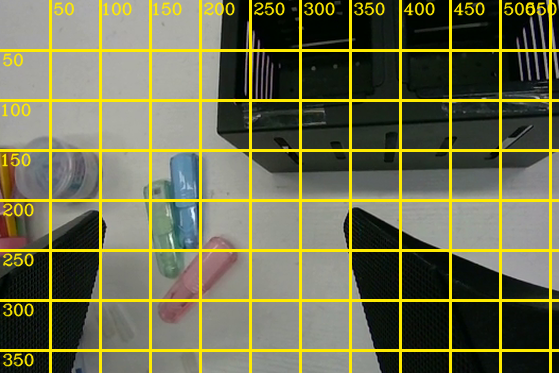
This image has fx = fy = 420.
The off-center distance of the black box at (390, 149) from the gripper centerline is 101 millimeters to the right.
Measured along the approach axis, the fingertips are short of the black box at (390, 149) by 87 millimeters.
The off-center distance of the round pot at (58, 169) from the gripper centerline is 150 millimeters to the left.
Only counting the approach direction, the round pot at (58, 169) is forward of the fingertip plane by 149 millimeters.
